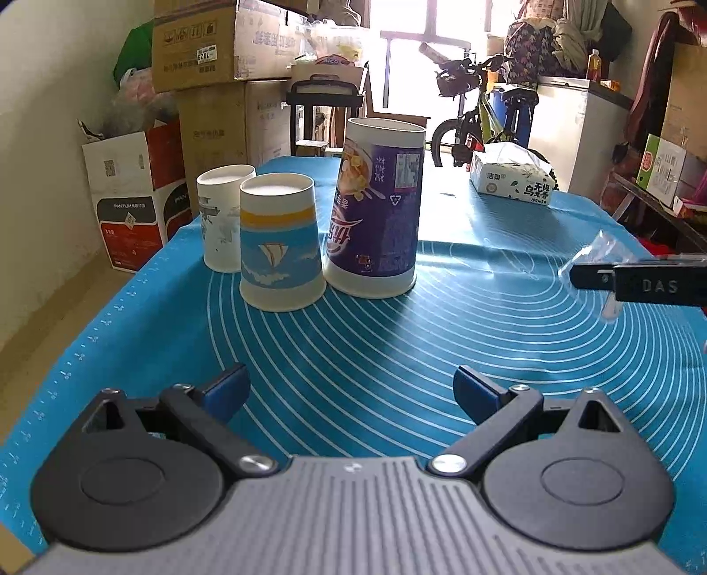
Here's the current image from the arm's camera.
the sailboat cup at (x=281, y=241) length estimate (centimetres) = 9.8
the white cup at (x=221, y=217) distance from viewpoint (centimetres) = 23.9
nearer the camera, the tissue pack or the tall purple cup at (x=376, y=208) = tall purple cup
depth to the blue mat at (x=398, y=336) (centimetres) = 21.5
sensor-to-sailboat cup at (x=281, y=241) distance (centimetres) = 20.5
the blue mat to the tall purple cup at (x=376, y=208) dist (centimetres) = 8.5
